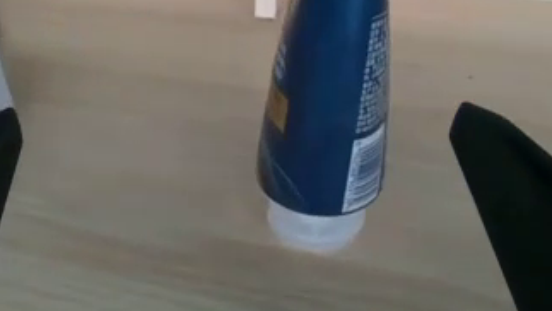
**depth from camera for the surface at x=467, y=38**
0.455 metres

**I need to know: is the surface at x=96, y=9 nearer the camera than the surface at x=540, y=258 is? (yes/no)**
No

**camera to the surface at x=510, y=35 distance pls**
0.461 metres

